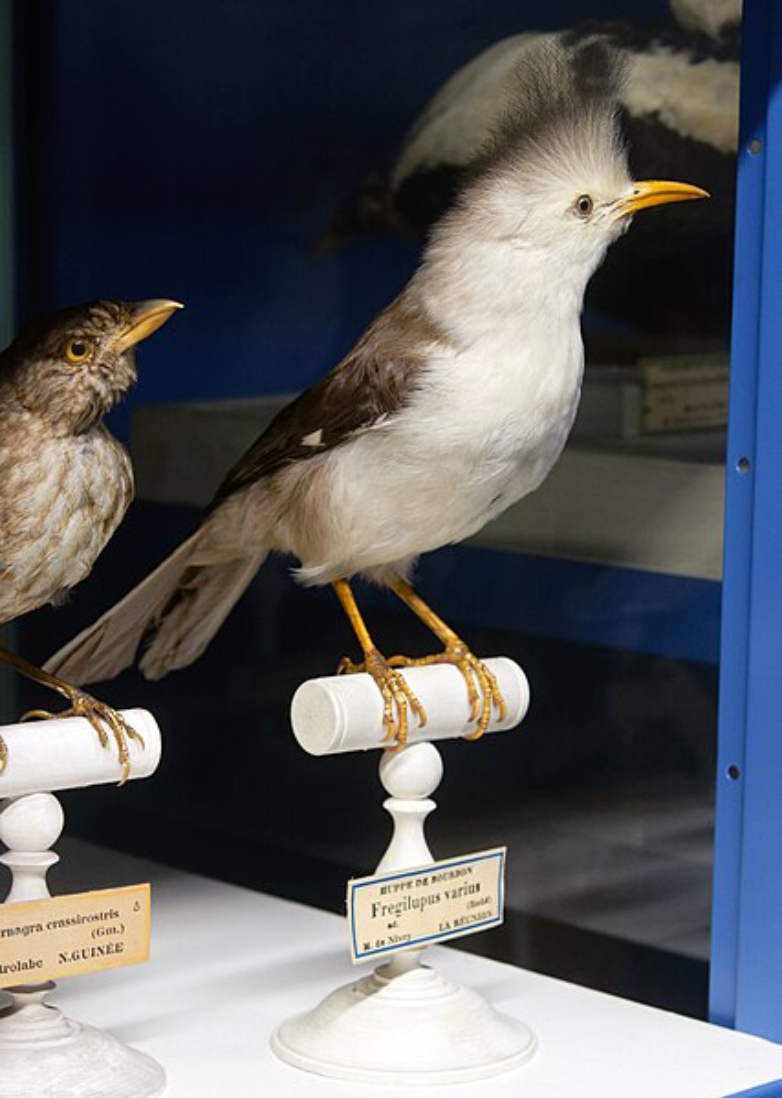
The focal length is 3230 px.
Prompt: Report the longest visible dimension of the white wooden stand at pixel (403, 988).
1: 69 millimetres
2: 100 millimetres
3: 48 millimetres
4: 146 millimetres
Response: 4

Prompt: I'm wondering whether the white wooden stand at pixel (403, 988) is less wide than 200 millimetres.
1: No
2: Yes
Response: 2

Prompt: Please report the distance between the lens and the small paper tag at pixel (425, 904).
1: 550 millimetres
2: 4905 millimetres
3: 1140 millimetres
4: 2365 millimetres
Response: 3

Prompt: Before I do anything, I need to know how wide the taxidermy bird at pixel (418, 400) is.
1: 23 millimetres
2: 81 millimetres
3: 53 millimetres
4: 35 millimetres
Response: 2

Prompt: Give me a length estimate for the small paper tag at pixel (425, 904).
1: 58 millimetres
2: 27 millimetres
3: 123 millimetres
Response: 1

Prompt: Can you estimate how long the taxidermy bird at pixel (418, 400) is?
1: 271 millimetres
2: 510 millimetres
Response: 1

